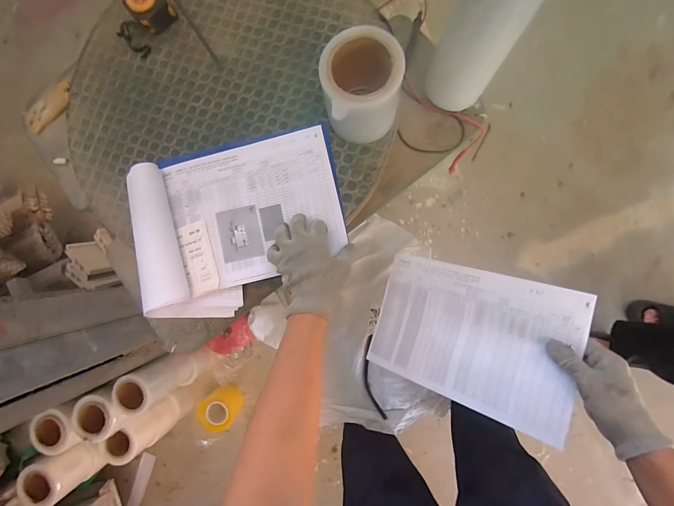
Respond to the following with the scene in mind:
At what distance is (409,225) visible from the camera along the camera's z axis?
1.093m

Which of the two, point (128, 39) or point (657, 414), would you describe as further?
point (657, 414)

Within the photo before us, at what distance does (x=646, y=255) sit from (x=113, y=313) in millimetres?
1635

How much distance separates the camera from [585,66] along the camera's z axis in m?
0.976

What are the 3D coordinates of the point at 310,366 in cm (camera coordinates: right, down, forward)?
(-2.9, 12.7, 32.6)

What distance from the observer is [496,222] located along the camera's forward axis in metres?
1.064

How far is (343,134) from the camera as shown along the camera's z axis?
459 millimetres

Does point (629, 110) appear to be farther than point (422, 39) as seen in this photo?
Yes

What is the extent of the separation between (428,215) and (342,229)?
0.728 metres

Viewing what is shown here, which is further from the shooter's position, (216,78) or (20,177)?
(20,177)

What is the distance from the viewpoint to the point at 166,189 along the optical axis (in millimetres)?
473

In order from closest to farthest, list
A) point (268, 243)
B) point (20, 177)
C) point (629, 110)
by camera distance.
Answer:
point (268, 243) < point (629, 110) < point (20, 177)

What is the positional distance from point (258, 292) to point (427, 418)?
0.949 metres

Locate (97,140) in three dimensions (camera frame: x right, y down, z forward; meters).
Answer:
(-0.408, -0.190, 0.495)

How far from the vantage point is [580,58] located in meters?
0.969

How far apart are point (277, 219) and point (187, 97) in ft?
0.857

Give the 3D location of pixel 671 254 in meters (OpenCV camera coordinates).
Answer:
(1.155, 0.004, 1.005)

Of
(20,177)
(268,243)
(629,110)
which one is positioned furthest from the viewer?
(20,177)

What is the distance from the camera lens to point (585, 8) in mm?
929

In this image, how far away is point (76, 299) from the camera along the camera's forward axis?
0.616 m

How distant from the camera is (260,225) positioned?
46.1cm

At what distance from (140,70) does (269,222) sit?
347 mm

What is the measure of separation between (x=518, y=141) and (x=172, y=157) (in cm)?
108.6
